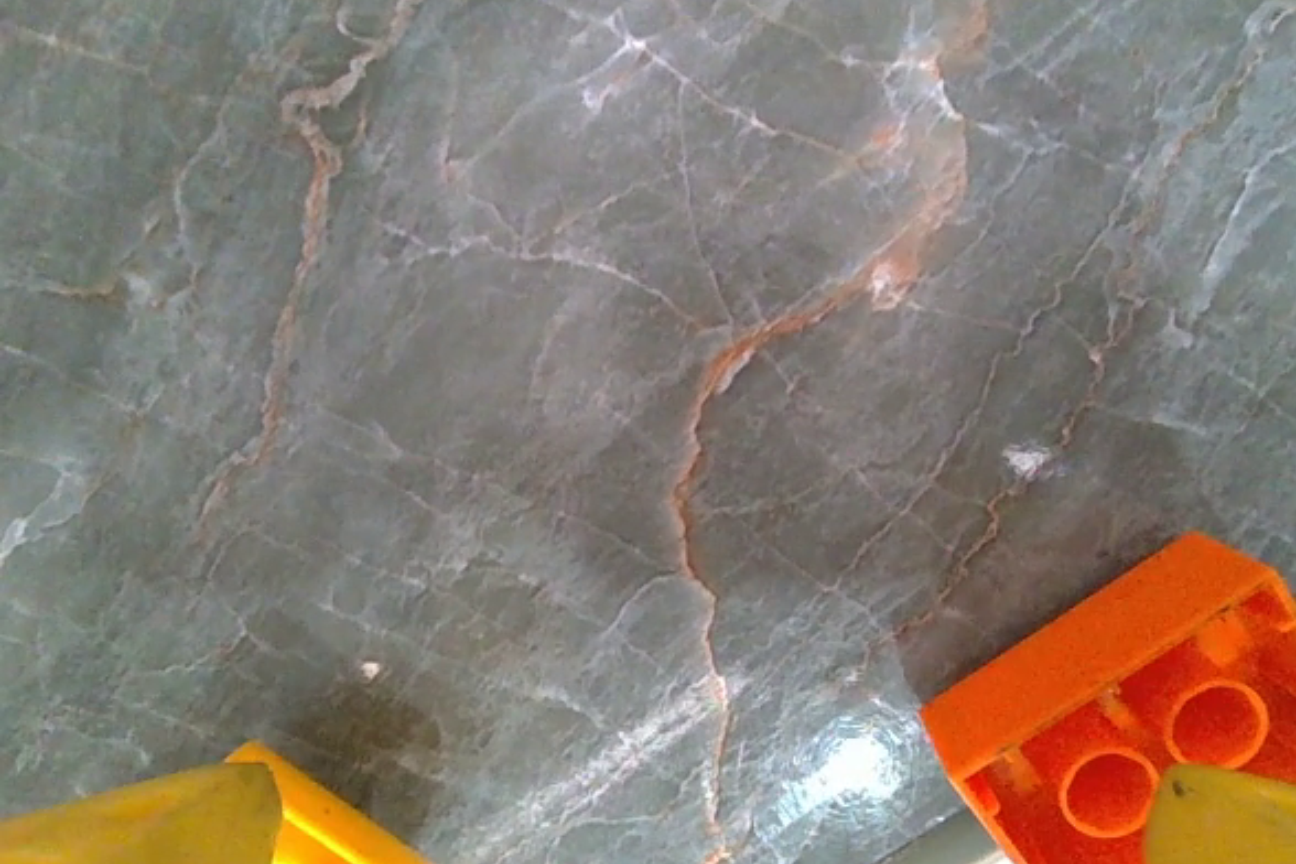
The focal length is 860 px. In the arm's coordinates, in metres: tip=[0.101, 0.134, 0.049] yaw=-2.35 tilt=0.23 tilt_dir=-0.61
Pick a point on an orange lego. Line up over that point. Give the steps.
Orange lego: at (1193, 662)
Where the gripper would land: (727, 657)
Error right in the image ≈ 0.066 m
Error up in the image ≈ 0.004 m
Image right, in the arm's axes = (cos(yaw), sin(yaw)) = (cos(-2.35), sin(-2.35)) = (-0.703, -0.711)
Image up, in the arm's axes = (-sin(yaw), cos(yaw)) = (0.711, -0.703)
Move = error right × image right + error up × image up = 0.066 × (-0.703, -0.711) + 0.004 × (0.711, -0.703) = (-0.044, -0.050) m
Goal = tip + move = (0.101, 0.134) + (-0.044, -0.050) = (0.057, 0.084) m
Distance to move = √((-0.044)² + (-0.050)²) = 0.067 m
Lined up before moving (within 0.02 m)? 0.067 ≥ 0.02, so no
